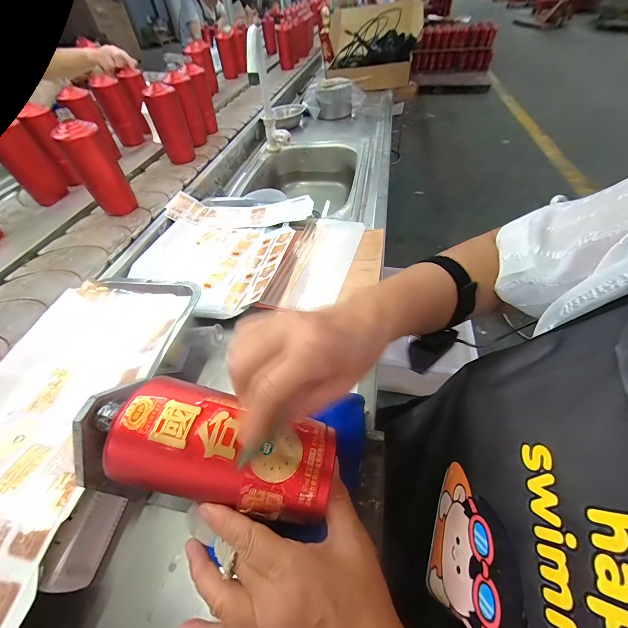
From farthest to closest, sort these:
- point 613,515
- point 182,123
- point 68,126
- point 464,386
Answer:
point 182,123 > point 68,126 > point 464,386 > point 613,515

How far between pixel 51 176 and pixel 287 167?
61.6cm

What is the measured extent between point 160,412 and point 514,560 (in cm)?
25.5

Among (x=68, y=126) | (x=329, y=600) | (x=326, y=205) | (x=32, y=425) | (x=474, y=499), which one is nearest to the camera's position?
(x=329, y=600)

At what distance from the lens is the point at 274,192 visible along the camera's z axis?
69.1cm

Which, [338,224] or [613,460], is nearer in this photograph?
[613,460]

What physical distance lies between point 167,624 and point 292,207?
61.9 cm

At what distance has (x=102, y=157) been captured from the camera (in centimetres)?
56.5

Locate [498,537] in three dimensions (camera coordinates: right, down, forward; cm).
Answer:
(12.3, 14.9, 18.6)

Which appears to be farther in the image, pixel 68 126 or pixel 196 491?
pixel 68 126

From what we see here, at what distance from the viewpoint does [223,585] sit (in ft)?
0.628

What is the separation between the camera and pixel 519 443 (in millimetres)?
190

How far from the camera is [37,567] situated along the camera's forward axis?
222mm

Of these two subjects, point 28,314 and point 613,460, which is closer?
point 613,460

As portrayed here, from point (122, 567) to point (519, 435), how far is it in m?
0.372

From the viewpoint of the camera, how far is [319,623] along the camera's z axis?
17.3cm

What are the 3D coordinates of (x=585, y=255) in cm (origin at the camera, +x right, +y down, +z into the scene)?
(19.3, -4.2, 19.9)

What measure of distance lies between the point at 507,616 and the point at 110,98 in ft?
4.196

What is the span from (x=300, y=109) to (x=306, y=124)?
2.14 inches

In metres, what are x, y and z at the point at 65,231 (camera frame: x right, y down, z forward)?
(-0.540, -0.181, 0.609)

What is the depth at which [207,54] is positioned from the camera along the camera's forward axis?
1.115m

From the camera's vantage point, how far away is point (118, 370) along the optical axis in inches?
13.67

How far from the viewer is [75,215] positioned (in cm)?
63.7
